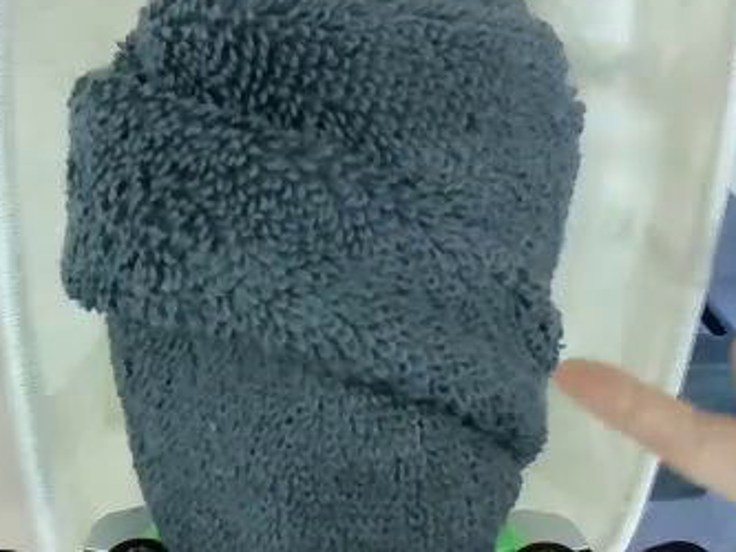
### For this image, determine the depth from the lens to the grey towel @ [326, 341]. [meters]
Close to 0.094m.

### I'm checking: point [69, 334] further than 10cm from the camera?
Yes

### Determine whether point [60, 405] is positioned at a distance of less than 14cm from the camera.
No

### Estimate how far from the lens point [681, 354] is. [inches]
Approximately 11.0in.

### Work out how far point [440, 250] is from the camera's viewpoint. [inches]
The depth is 3.9in.

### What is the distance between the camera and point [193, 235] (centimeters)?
Estimated at 9.5cm.

